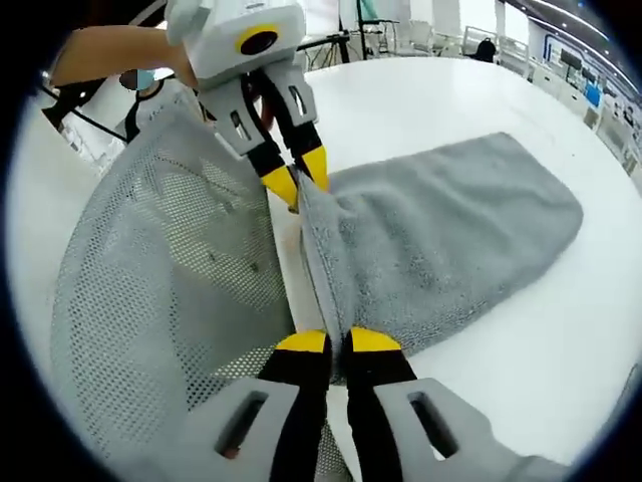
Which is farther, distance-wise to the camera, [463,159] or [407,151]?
[407,151]

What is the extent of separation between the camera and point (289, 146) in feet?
0.575

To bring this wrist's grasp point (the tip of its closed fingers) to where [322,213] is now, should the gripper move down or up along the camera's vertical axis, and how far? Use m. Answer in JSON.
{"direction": "up", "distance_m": 0.072}

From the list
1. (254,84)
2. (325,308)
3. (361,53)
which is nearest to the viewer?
(325,308)

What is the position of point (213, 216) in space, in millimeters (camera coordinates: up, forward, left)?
(18, 188, 119)

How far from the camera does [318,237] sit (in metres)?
0.149

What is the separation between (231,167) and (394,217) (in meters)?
0.209

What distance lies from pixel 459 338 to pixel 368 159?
23.0 centimetres

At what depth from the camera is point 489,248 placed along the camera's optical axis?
0.156 m

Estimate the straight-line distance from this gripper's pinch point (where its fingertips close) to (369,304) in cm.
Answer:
2.1

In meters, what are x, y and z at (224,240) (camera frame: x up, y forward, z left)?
(-0.006, 0.183, 0.102)

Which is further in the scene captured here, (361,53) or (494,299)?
(361,53)

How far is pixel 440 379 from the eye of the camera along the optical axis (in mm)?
120

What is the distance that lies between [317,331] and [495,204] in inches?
8.52

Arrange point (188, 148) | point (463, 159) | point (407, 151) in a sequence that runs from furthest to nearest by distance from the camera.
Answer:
point (407, 151)
point (463, 159)
point (188, 148)

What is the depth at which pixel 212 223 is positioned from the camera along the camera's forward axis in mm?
183

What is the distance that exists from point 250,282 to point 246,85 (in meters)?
0.172

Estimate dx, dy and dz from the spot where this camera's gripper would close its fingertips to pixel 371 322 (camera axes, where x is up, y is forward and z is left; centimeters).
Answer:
(-0.5, 0.6, -1.6)

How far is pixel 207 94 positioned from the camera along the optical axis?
11.5 cm

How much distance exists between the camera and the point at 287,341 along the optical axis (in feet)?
0.300

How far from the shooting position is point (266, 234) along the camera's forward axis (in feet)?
0.732

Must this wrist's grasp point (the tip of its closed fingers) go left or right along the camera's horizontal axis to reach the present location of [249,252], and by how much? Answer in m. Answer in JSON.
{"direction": "left", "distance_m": 0.092}

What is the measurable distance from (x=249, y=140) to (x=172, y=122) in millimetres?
138

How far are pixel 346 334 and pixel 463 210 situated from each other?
0.538 feet

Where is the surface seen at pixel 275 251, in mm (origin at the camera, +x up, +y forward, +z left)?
(-18, 216, 59)

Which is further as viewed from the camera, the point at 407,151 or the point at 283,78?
the point at 407,151

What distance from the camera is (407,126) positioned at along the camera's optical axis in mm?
292
